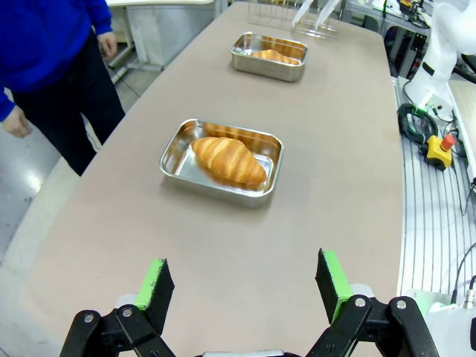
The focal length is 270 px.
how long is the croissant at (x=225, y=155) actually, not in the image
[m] That's around 0.139 m.
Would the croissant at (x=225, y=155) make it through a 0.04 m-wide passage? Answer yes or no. no
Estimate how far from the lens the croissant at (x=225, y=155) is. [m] The camera is 0.436 m from the croissant at (x=225, y=155).
